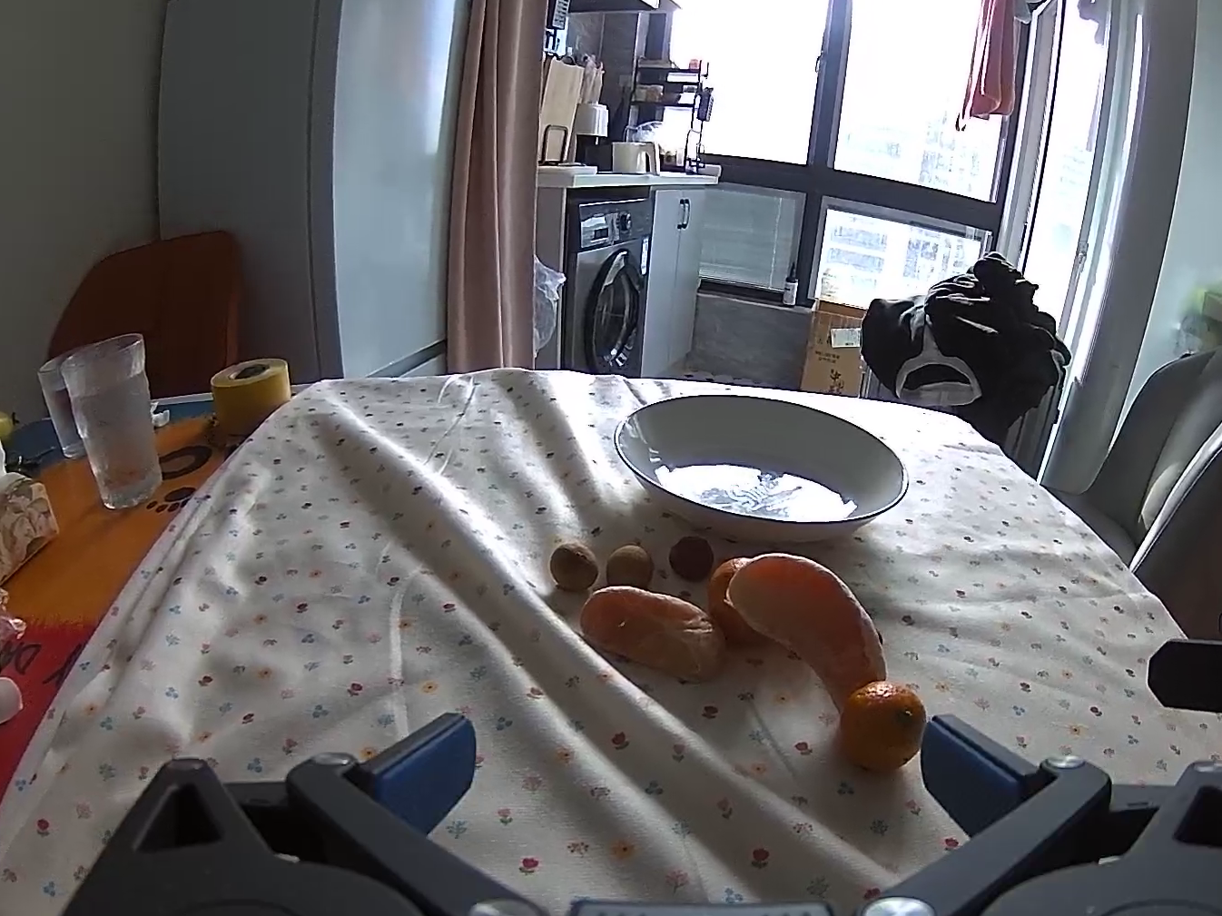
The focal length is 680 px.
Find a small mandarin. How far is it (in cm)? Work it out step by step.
Location: (882, 723)
Opposite edges: (869, 770), (892, 683)
Size in the image = √((892 − 869)² + (770 − 683)²) = 90 px
Actual size ≈ 3.9 cm
Distance from the camera = focal length × actual size ÷ size in the image = 680 × 3.9 ÷ 90 = 29.5 cm
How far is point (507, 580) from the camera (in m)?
0.357
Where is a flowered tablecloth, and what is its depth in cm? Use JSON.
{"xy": [364, 588], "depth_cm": 35.2}
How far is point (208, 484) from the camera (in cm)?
41.4
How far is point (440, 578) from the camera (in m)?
0.369
